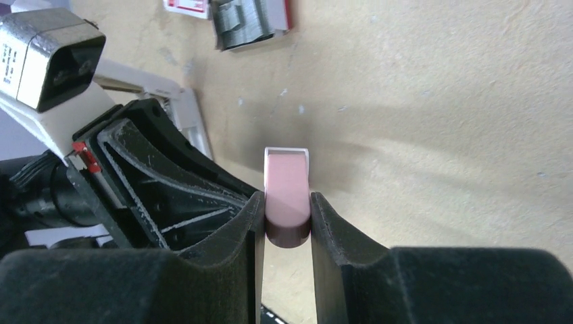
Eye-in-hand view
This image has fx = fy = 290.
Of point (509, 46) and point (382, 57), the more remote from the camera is point (382, 57).
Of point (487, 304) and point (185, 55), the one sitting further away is point (185, 55).
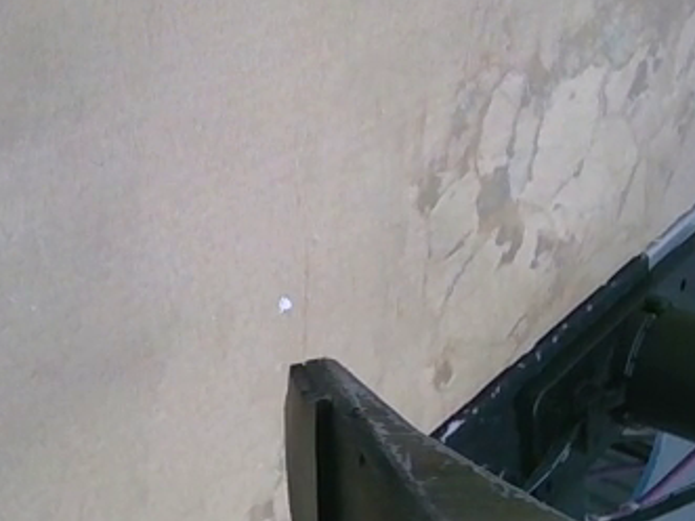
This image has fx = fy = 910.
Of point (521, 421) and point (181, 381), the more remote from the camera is point (521, 421).
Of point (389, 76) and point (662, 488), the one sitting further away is point (662, 488).
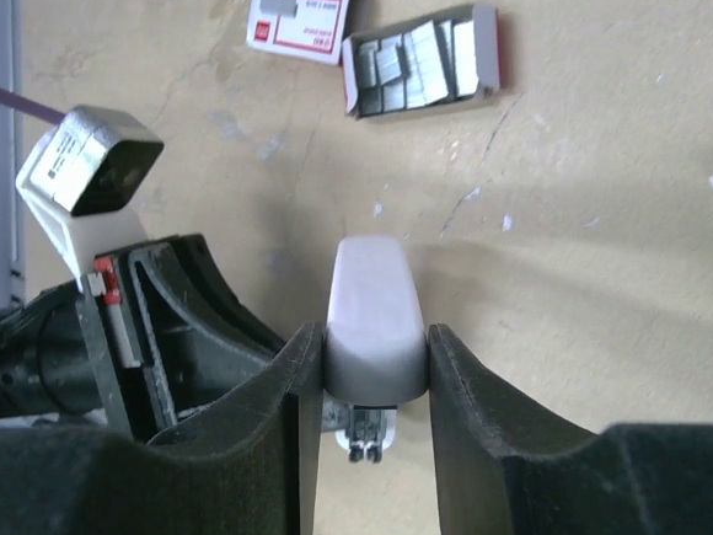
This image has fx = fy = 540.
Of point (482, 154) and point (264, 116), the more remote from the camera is point (264, 116).
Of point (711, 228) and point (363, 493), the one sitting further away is point (363, 493).
